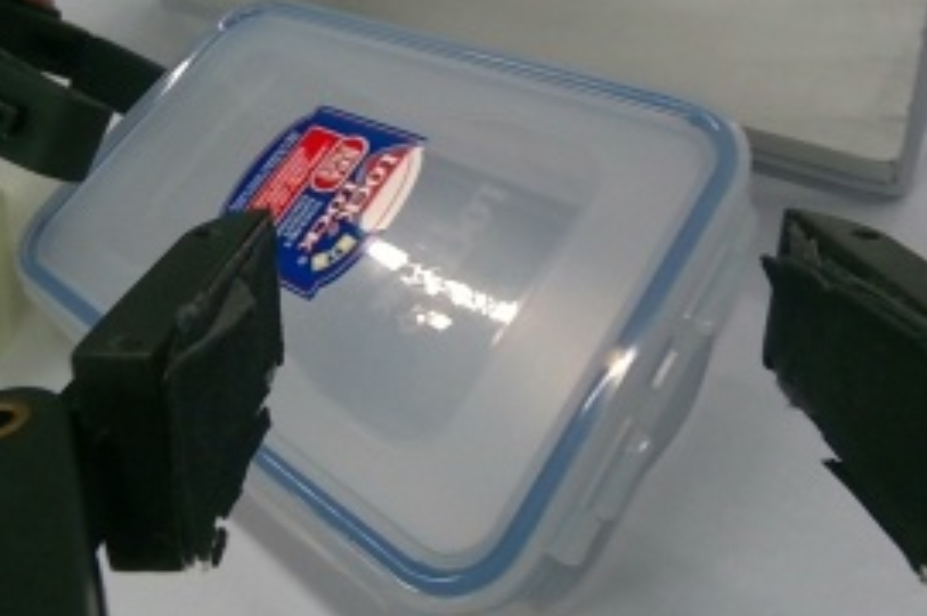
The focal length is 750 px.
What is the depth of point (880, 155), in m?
0.209
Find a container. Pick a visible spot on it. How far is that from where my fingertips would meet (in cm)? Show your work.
Where the fingertips would meet: at (519, 258), depth ≈ 11.2 cm
Container: at (504, 200), depth ≈ 17.3 cm
Forward = object depth - fingertip depth = 17.3 - 11.2 = 6.1 cm
Right of the fingertips ≈ 0.1 cm
Down from the fingertips ≈ -1.0 cm
Straight-line distance = √(forward² + right² + down²) = √(6.1² + 0.1² + (-1.0)²) = 6.2 cm
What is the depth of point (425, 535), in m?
0.137
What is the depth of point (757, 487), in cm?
18.7
